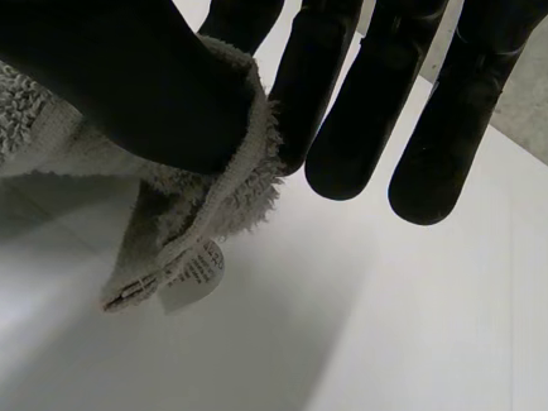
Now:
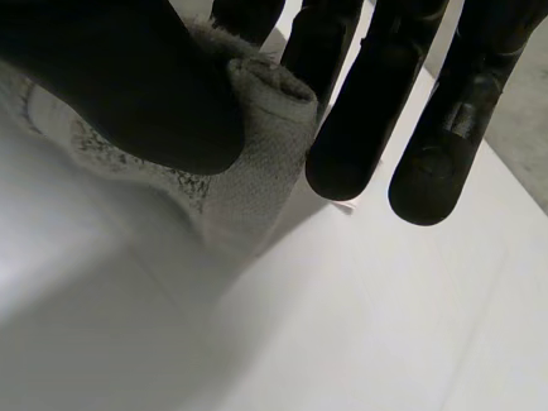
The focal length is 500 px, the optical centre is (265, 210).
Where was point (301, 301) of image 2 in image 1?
[311, 266]
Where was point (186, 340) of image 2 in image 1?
[175, 334]
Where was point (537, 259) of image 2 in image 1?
[540, 193]
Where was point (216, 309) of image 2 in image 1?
[207, 289]
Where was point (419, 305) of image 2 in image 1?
[444, 251]
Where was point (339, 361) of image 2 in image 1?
[377, 326]
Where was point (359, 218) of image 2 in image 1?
hidden
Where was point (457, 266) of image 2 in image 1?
[467, 207]
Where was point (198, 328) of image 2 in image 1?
[189, 316]
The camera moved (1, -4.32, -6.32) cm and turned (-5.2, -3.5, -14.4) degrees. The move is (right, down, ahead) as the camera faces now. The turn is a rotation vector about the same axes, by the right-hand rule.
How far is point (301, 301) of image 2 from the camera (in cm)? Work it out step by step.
Same point in image 1: (311, 266)
Lens distortion: small
With the camera's turn undone = (311, 266) rotated by (5.2, 3.5, 14.4) degrees = (332, 235)
Disparity in y = 235 - 301 = -66 px
Pixels from centre = 235 - 210 = 25 px
Depth = (focal length * move down - pixels from centre * move ahead) / disparity = (500 * (-4.32) - 25 * (-6.32)) / (-66) = (-2160 - (-158)) / (-66) = -2002 / (-66) = 30.3 cm
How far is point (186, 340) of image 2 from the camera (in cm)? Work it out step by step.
Same point in image 1: (175, 334)
Lens distortion: small
With the camera's turn undone = (175, 334) rotated by (5.2, 3.5, 14.4) degrees = (186, 265)
Disparity in y = 265 - 340 = -75 px
Pixels from centre = 265 - 210 = 55 px
Depth = (focal length * move down - pixels from centre * move ahead) / disparity = (500 * (-4.32) - 55 * (-6.32)) / (-75) = (-2160 - (-347.6)) / (-75) = -1812.4 / (-75) = 24.2 cm
